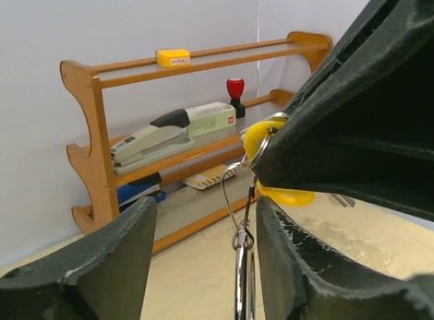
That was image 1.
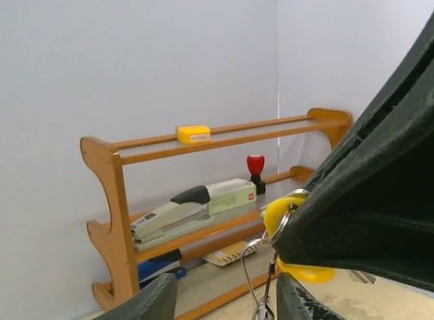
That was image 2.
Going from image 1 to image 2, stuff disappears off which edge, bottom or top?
bottom
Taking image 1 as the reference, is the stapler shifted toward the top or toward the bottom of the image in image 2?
toward the bottom
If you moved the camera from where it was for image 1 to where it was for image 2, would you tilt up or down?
up
